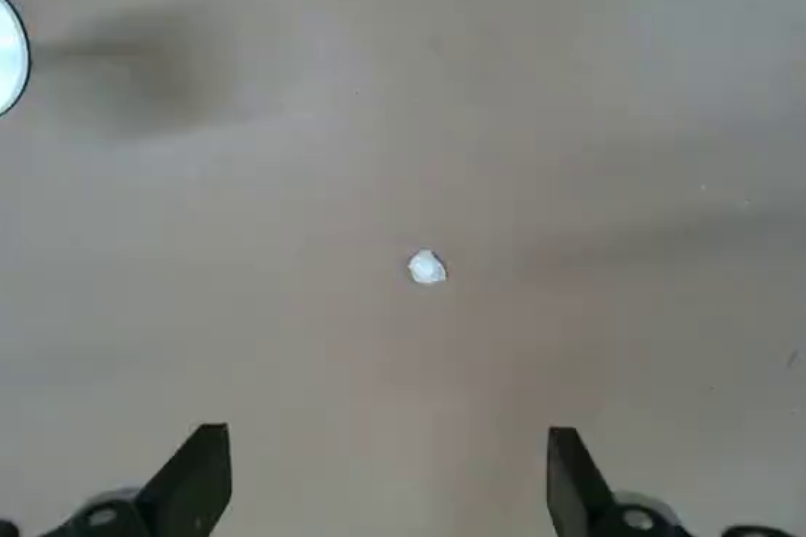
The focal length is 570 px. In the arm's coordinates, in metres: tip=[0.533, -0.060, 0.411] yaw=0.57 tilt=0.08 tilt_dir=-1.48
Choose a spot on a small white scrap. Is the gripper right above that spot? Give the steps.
Small white scrap: pixel (427, 268)
Where the gripper would land: (436, 222)
Offset right in the image ≈ -0.009 m
Offset up in the image ≈ -0.046 m
Image right, in the arm's axes = (cos(yaw), sin(yaw)) = (cos(0.57), sin(0.57)) = (0.842, 0.540)
Image up, in the arm's axes = (-sin(yaw), cos(yaw)) = (-0.540, 0.842)
Move = offset right × image right + offset up × image up = -0.009 × (0.842, 0.540) + (-0.046) × (-0.540, 0.842) = (0.017, -0.044) m
Goal = tip + move = (0.533, -0.060) + (0.017, -0.044) = (0.550, -0.104) m
Length of the move = √(0.017² + (-0.044)²) = 0.047 m
Lined up (within 0.02 m)? 0.047 ≥ 0.02, so no
